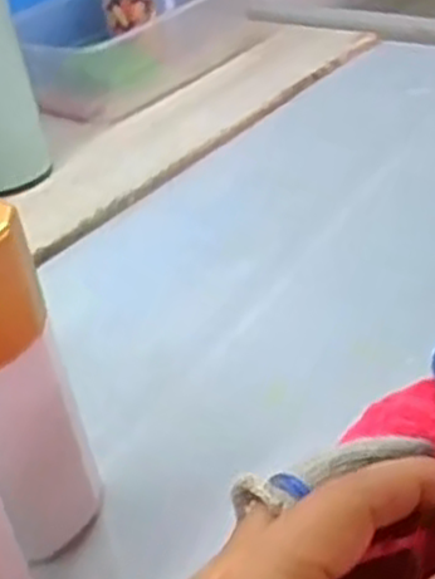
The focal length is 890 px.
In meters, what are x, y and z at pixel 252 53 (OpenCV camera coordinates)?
(0.030, -0.205, 0.757)

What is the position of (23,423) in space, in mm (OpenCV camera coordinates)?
(-67, 46, 313)

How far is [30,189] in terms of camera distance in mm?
578

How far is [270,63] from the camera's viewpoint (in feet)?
2.418

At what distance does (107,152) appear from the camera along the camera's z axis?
0.622 meters

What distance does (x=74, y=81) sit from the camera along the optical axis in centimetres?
67.3

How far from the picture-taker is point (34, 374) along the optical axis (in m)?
0.314

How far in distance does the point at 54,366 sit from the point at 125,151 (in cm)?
32.6

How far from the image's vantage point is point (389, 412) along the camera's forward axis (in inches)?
13.39

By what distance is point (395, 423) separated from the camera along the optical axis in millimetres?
330

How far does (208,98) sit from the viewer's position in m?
0.697

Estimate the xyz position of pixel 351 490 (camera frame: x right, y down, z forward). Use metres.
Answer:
(0.034, 0.050, 0.230)

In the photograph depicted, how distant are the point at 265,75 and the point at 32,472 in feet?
1.582

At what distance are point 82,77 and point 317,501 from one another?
516 mm

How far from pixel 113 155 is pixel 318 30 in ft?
0.848

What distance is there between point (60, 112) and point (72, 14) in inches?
3.73

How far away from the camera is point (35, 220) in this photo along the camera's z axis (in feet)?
1.827
